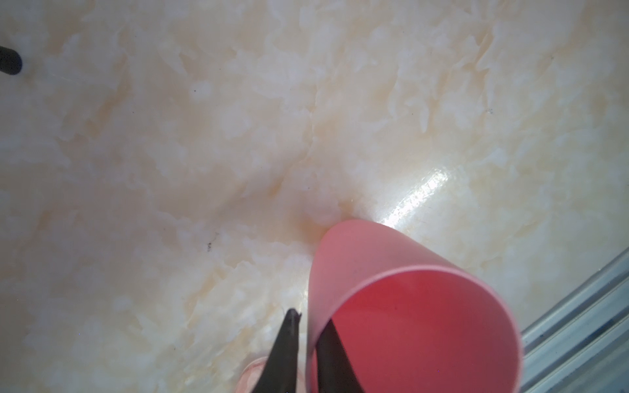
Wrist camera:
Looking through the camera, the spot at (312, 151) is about 168mm away.
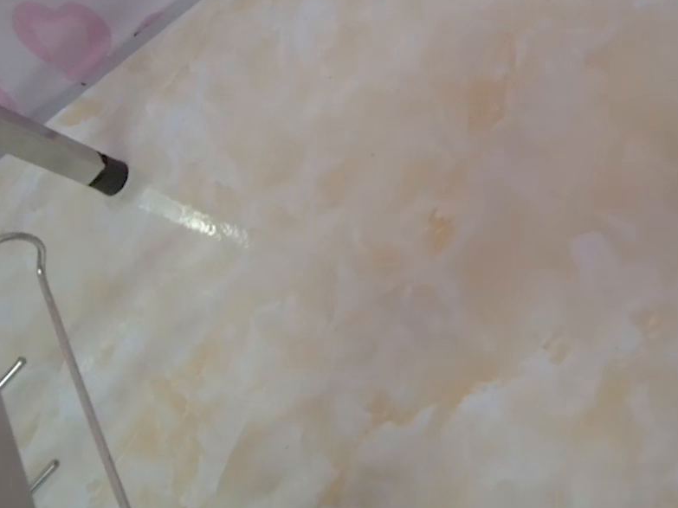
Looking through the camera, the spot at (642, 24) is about 182mm away.
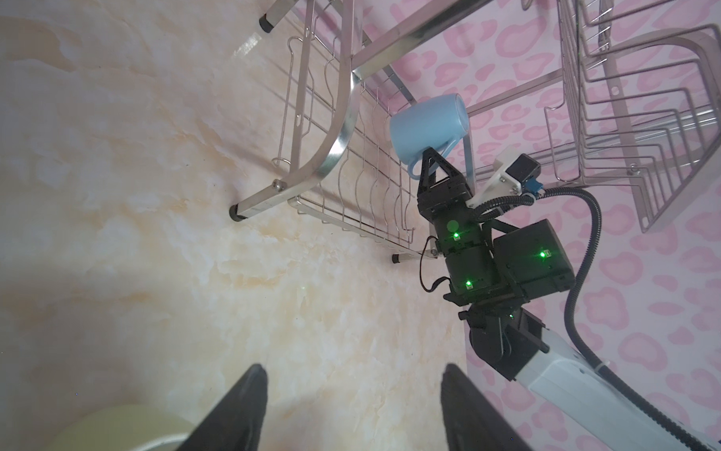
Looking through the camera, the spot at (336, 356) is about 343mm away.
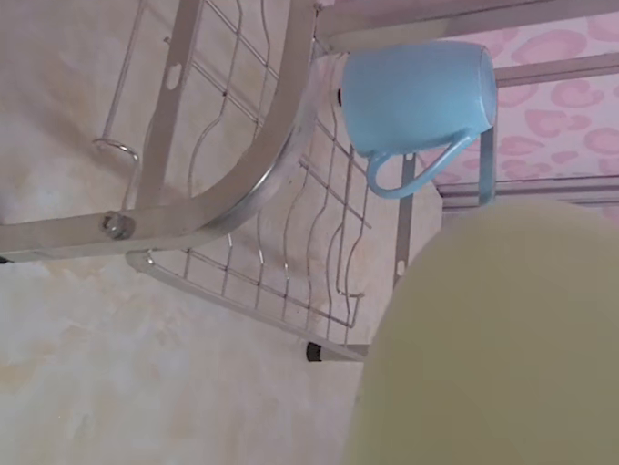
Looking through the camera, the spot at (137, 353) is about 347mm away.
